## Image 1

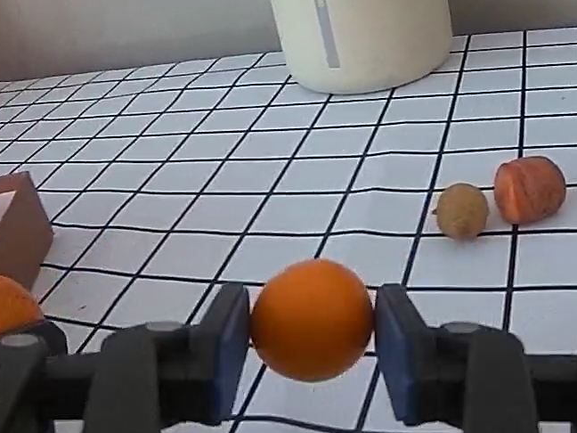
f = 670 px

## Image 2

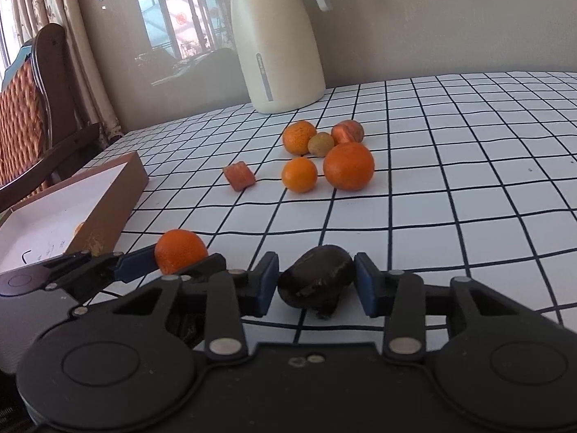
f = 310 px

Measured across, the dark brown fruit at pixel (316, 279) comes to 0.025 m.
